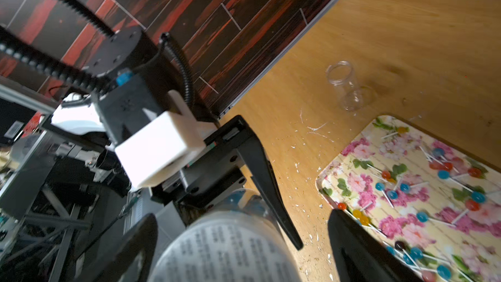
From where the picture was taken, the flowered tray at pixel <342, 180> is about 0.40 metres away.
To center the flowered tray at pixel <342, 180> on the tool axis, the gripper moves 0.22 metres right and 0.20 metres down.
